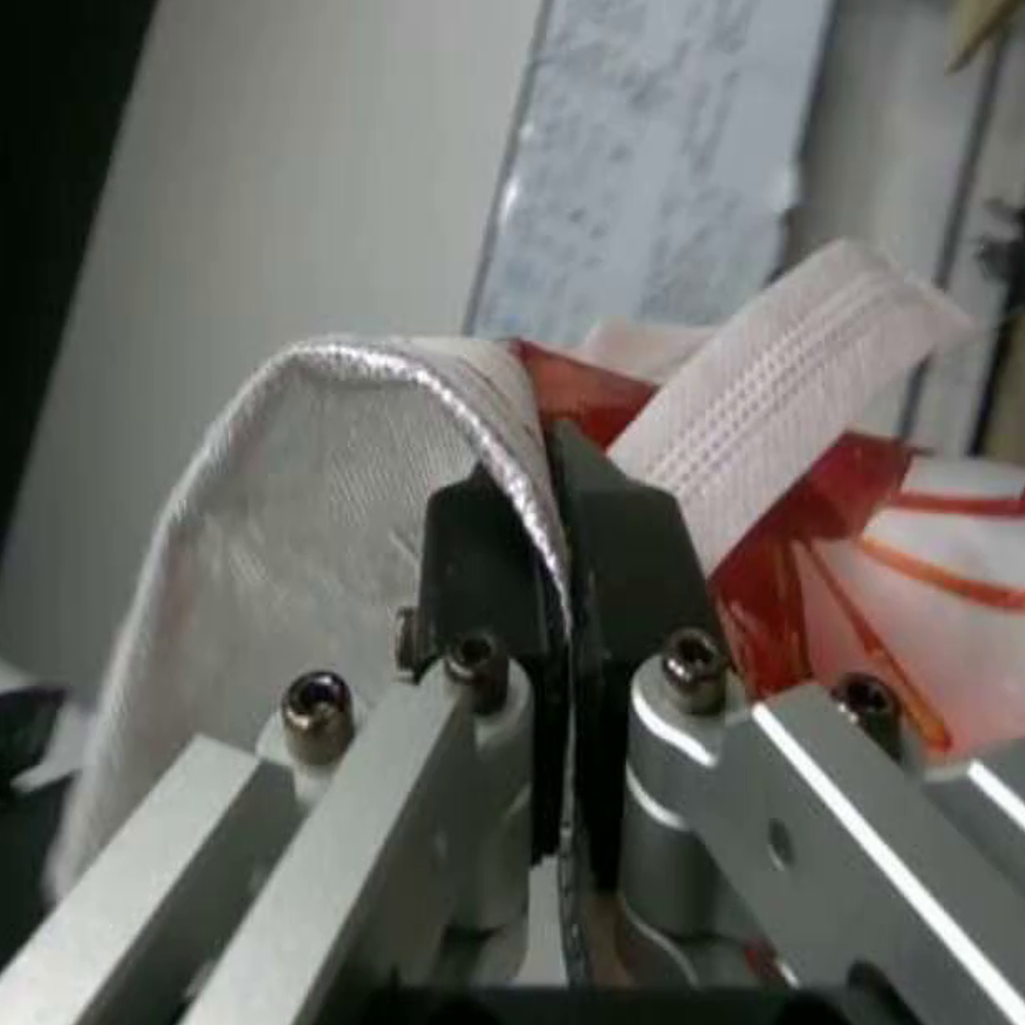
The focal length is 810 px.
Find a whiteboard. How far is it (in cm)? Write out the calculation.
Pixel: (674, 67)
Edges: (521, 98), (798, 167)
Apparent size = sqrt((798 - 521)^2 + (167 - 98)^2) = 285 px
True size ≈ 85.3 cm
Distance = focal length * true size / apparent size = 810 * 85.3 / 285 = 242.4 cm
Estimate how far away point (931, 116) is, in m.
2.63
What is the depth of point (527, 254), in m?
2.48
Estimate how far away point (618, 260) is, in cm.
245.7
